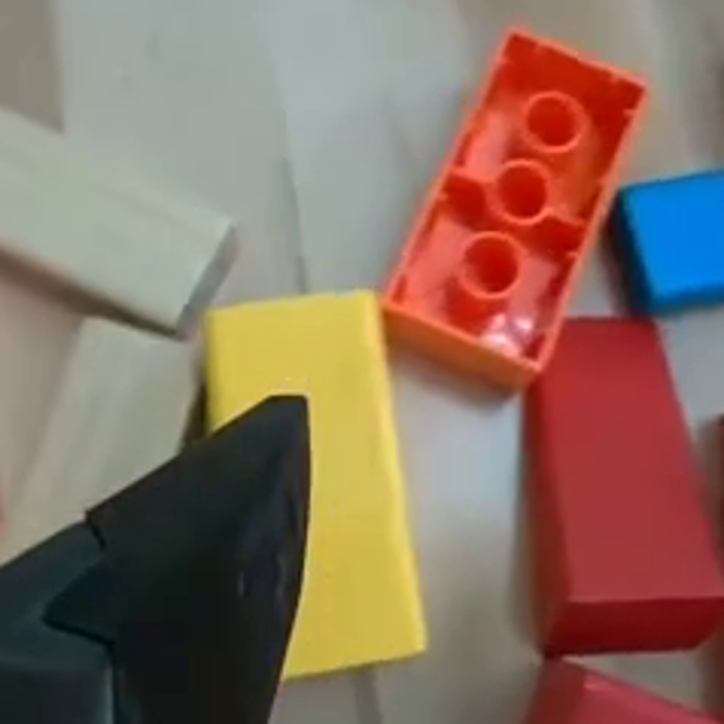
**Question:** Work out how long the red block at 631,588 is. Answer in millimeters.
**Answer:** Approx. 61mm.

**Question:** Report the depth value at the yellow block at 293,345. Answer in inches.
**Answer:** Approx. 6.5in.

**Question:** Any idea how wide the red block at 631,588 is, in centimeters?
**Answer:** Approx. 3.1cm.

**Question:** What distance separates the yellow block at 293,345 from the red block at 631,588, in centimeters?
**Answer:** Approx. 6.9cm.

